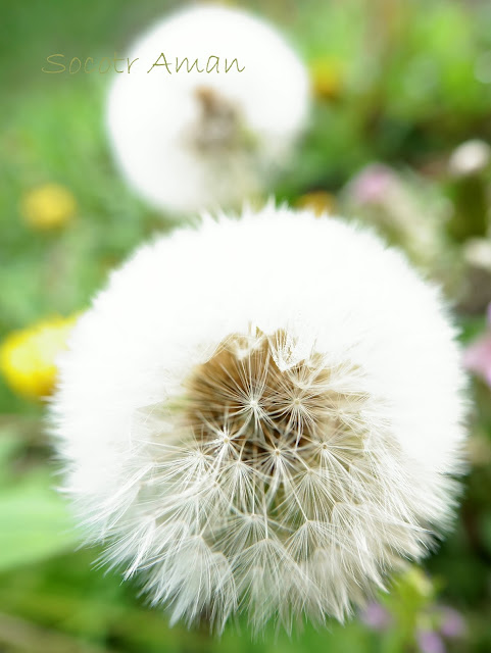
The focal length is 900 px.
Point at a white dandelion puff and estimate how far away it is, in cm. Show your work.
Location: (263, 417)
Edges: (153, 601), (371, 234)
Size in the image = √((371 − 153)² + (601 − 234)²) = 427 px
Real size ≈ 4.7 cm
Depth = focal length × real size ÷ size in the image = 900 × 4.7 ÷ 427 = 9.9 cm
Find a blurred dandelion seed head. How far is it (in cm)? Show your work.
Location: (207, 109)
Edges: (144, 197), (268, 26)
Size in the image = √((268 − 144)² + (197 − 26)²) = 211 px
Real size ≈ 4.3 cm
Depth = focal length × real size ÷ size in the image = 900 × 4.3 ÷ 211 = 18.3 cm
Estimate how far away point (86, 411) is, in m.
0.100
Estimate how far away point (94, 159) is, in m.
0.249
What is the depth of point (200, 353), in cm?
9.9
